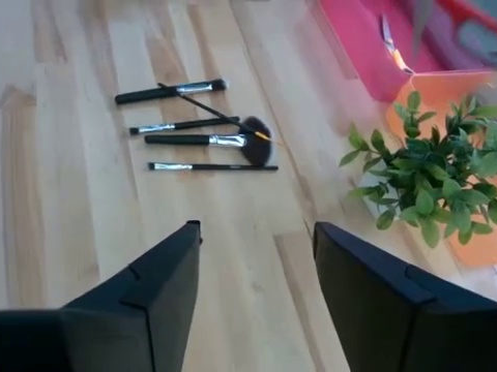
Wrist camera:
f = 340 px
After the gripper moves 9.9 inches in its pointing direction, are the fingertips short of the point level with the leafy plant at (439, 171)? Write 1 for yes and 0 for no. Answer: 0
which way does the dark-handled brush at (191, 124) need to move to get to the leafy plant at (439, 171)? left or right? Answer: right
